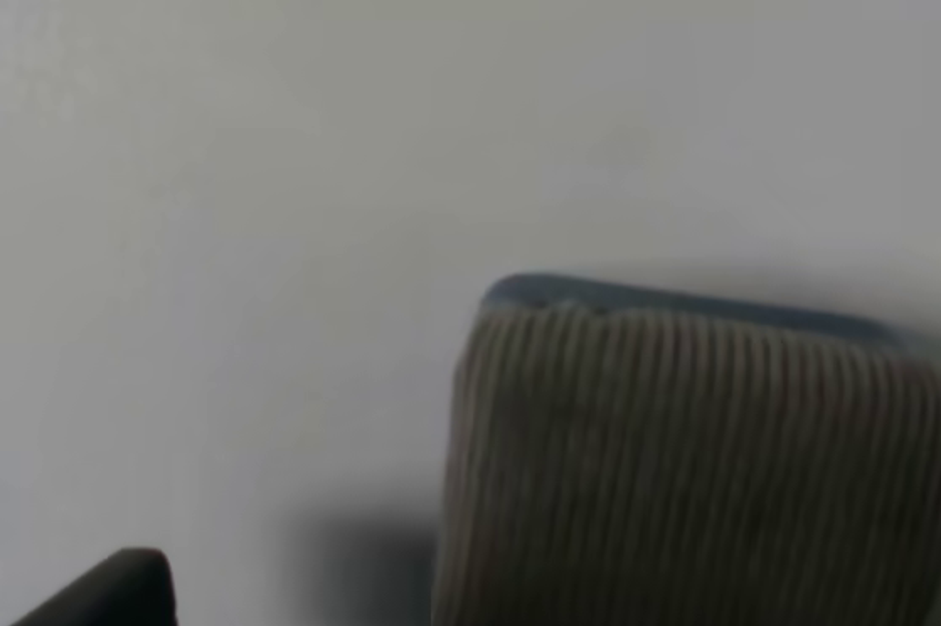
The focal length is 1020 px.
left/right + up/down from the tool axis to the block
right by 1.4 cm / up by 1.4 cm
